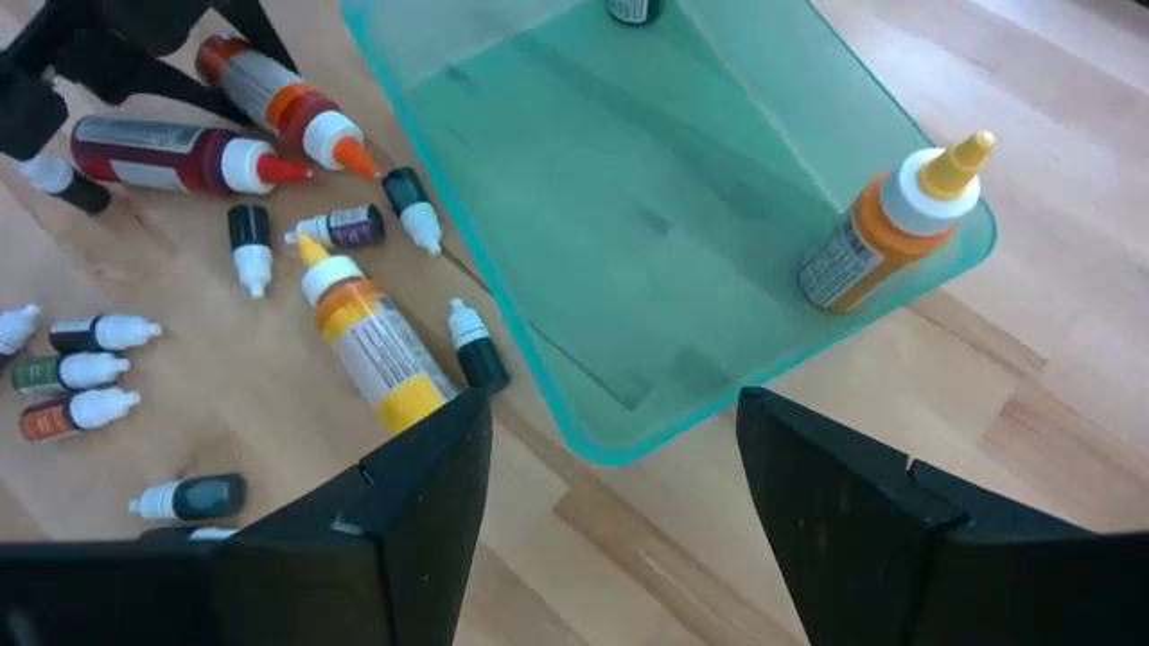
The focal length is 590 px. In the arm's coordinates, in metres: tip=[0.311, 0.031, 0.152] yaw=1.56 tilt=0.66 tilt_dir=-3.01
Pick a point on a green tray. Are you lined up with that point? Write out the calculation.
Green tray: pixel (611, 234)
Going straight down, the gripper lands at: (635, 465)
Gap right in the image ≈ -0.009 m
Gap up in the image ≈ 0.115 m
Image right, in the arm's axes = (cos(yaw), sin(yaw)) = (cos(1.56), sin(1.56)) = (0.011, 1.000)
Image up, in the arm's axes = (-sin(yaw), cos(yaw)) = (-1.000, 0.011)
Move = gap right × image right + gap up × image up = -0.009 × (0.011, 1.000) + 0.115 × (-1.000, 0.011) = (-0.115, -0.008) m
Target = tip + move = (0.311, 0.031) + (-0.115, -0.008) = (0.196, 0.023) m
Length of the move = √((-0.115)² + (-0.008)²) = 0.115 m
Lined up (within 0.02 m)? 0.115 ≥ 0.02, so no
